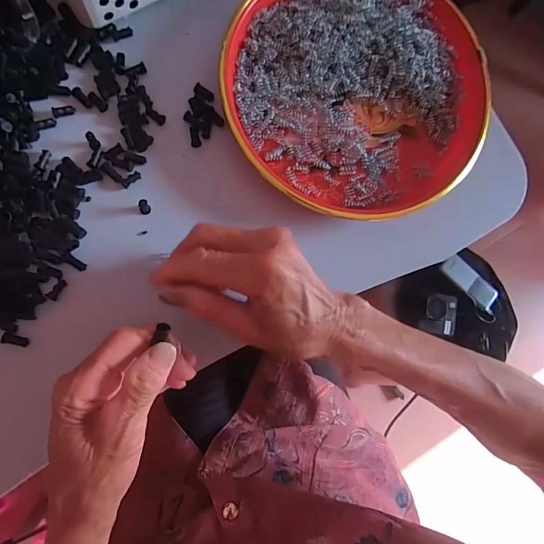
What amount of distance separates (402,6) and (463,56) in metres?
0.067

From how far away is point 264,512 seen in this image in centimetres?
31.1

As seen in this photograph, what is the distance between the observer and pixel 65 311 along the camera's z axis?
0.868ft

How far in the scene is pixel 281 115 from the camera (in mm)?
309

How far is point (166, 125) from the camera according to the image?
29.8 centimetres

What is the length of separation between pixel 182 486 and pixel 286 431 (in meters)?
0.123

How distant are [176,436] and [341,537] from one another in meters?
0.220

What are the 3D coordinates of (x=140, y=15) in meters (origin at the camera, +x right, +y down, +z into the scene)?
(-0.111, -0.213, 0.305)

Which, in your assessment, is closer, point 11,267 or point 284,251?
point 284,251

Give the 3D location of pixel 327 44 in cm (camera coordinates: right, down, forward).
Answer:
(4.5, -18.6, 31.0)

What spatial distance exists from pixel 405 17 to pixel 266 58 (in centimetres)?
12.3

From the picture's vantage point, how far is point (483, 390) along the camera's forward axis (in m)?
0.256

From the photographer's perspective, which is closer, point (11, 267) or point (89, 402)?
point (89, 402)

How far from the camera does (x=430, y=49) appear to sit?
0.323 metres

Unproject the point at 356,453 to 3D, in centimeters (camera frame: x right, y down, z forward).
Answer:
(9.6, 20.9, 41.3)

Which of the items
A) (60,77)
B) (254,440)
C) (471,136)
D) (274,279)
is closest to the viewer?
(274,279)

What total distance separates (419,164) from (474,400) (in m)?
0.195

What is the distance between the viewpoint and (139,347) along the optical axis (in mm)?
214

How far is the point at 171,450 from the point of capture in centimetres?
38.8

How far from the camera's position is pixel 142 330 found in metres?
0.218

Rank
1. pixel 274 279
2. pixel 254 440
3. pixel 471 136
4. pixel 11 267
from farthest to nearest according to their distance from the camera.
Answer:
1. pixel 254 440
2. pixel 471 136
3. pixel 11 267
4. pixel 274 279

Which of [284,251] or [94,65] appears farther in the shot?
[94,65]

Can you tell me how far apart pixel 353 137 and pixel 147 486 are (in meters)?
0.400
